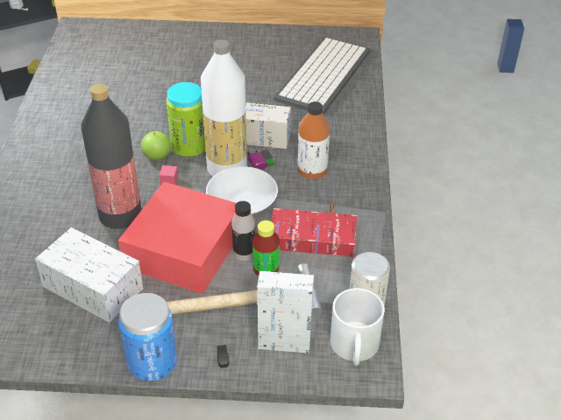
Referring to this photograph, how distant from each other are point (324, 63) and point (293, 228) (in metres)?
0.618

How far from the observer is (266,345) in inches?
57.17

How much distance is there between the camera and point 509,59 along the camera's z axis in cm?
324.3

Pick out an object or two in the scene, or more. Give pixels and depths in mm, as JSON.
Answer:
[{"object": "bowl", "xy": [244, 187], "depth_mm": 1764}]

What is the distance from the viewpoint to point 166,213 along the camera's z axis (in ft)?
5.244

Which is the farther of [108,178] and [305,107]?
[305,107]

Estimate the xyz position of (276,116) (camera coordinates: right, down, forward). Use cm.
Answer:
(-0.9, -20.5, 183.2)

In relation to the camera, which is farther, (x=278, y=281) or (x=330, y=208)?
(x=330, y=208)

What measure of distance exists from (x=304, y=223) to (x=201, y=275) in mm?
247

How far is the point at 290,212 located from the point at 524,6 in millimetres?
2437

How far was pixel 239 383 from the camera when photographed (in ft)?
4.624

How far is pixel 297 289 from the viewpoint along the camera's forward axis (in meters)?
1.345

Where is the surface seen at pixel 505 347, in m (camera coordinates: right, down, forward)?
(0.623, 0.382, 2.307)

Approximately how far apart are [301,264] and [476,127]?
1.657 metres

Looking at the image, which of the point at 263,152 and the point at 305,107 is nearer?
the point at 263,152

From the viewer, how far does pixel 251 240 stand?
1.584 metres

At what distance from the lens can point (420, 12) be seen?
11.885ft

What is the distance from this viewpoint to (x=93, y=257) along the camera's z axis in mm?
1513
